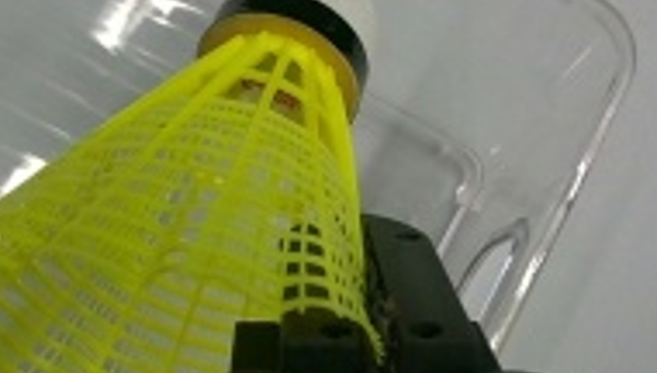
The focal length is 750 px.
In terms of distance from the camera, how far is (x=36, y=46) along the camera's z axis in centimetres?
19.7

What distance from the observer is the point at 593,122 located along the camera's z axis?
214mm

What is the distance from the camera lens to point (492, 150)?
0.208 metres

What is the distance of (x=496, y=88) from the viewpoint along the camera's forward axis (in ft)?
0.697

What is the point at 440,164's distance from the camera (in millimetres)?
205

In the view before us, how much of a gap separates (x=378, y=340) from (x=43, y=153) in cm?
13.2

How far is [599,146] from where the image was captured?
213 mm

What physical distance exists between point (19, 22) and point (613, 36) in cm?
16.3

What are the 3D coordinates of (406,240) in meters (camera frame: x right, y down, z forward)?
(0.012, 0.008, 0.117)

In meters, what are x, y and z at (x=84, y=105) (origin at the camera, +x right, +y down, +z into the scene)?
(-0.064, -0.021, 0.195)

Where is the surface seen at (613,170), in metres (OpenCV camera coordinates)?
(0.077, -0.004, 0.212)

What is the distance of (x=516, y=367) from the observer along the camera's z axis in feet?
0.637

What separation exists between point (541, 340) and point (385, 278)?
115 millimetres

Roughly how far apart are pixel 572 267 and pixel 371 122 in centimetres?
6.6

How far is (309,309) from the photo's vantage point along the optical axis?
8.8 cm

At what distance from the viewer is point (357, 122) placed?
20.4 centimetres
